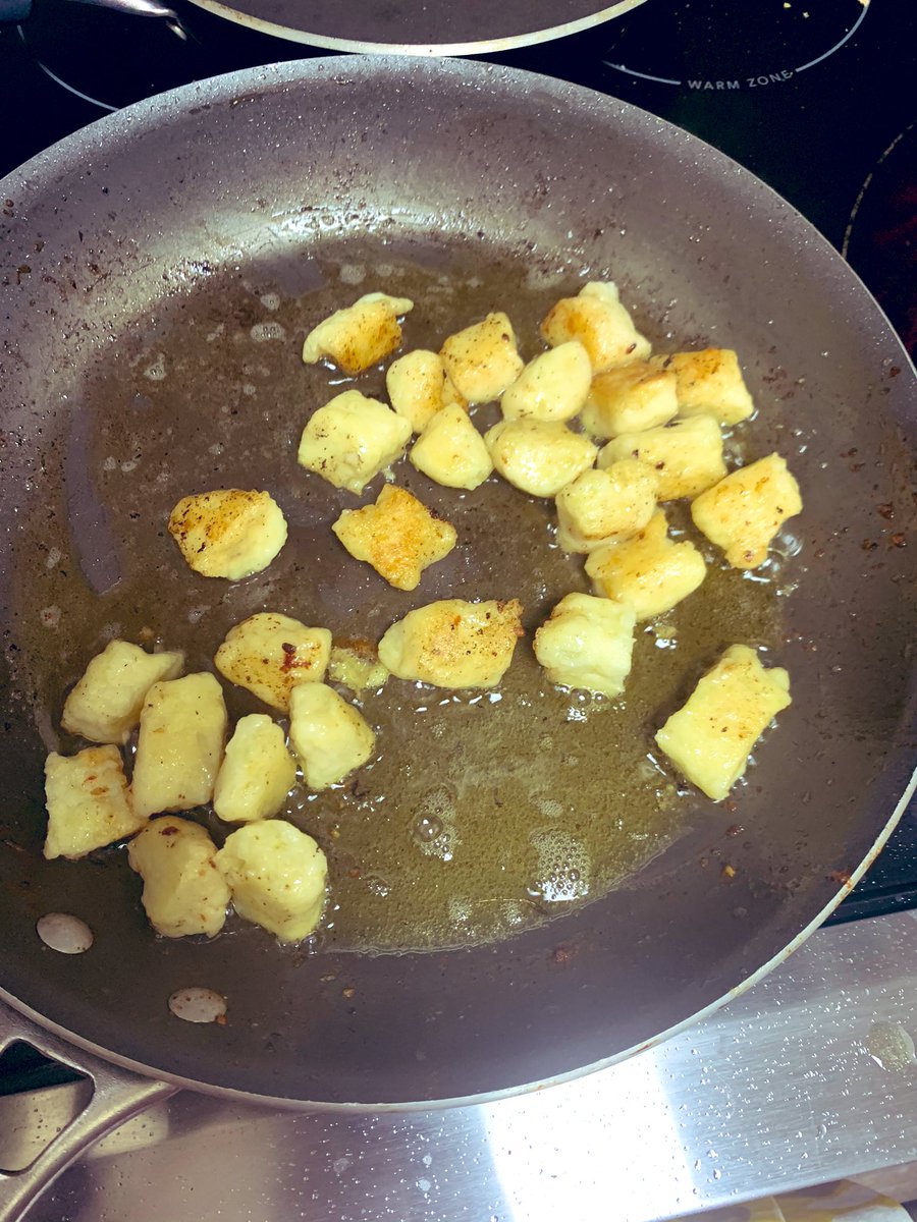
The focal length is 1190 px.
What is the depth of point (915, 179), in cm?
36.6
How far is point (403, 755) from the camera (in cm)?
33.3
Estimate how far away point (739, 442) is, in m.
0.367
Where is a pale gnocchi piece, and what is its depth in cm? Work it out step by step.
Pixel: (723, 720)
Edges: (687, 777), (759, 659)
Size in the image = √((759 - 687)² + (777 - 659)²) = 138 px
Real size ≈ 3.8 cm
Distance from the camera = focal length · real size / size in the image = 1190 · 3.8 / 138 = 32.8 cm
